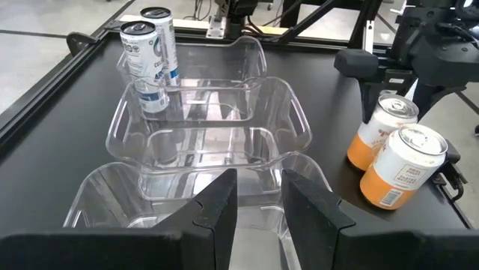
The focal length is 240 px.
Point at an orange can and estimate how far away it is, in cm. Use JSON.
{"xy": [412, 154], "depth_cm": 28.6}
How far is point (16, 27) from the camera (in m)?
2.71
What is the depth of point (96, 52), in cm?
64.2
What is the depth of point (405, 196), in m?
0.33
